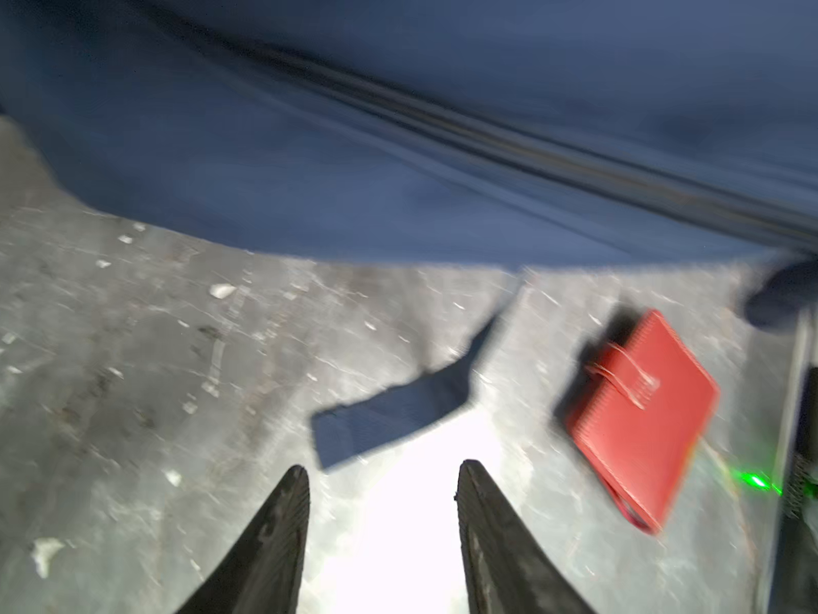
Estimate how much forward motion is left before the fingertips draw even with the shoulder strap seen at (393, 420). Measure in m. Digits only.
0.067

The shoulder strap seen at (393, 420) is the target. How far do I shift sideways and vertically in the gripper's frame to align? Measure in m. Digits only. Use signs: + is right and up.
[0.006, -0.043]

